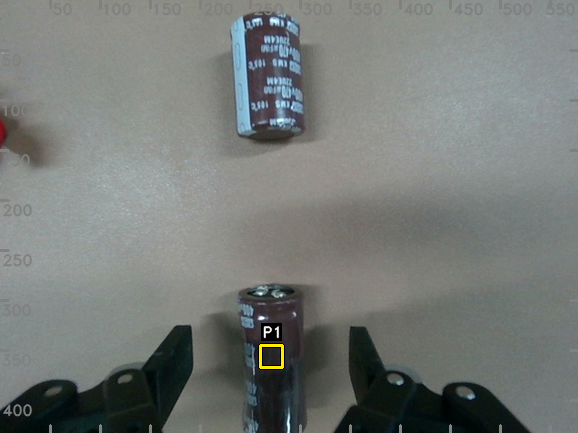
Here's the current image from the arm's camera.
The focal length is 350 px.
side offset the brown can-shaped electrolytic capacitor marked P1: 2 mm to the right
